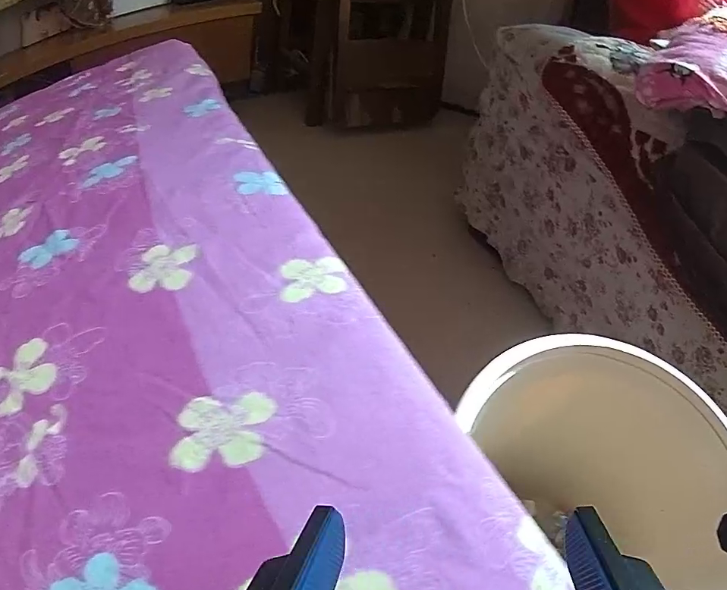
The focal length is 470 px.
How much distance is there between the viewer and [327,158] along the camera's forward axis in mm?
1242

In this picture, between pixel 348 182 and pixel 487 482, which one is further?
pixel 348 182

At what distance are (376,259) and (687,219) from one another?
23.80 inches

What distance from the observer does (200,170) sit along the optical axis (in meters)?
0.309

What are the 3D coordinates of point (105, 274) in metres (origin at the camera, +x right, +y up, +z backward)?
(-0.143, 0.018, -0.230)

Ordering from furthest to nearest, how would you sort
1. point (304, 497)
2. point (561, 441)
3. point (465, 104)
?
1. point (465, 104)
2. point (561, 441)
3. point (304, 497)

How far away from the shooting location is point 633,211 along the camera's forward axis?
554 millimetres

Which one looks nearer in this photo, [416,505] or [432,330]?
[416,505]

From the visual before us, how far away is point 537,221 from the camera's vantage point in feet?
2.582

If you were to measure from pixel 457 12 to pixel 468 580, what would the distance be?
5.161 feet

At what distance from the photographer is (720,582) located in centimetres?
22.3

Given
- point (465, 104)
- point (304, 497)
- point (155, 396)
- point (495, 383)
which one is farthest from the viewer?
point (465, 104)

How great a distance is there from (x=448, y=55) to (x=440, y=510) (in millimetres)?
1547

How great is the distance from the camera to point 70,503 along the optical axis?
0.141 meters

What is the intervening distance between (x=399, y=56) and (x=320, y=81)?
0.775 ft

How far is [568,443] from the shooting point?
0.398m

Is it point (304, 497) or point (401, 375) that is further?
point (401, 375)

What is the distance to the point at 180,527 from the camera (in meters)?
0.140

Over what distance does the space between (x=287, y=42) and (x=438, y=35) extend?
20.65 inches

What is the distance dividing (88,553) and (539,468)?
1.406 ft

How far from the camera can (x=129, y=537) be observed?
0.135m

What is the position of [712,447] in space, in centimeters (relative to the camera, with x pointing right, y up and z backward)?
(28.4, -11.4, -28.8)

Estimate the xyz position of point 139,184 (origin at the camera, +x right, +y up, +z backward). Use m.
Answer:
(-0.158, 0.084, -0.296)
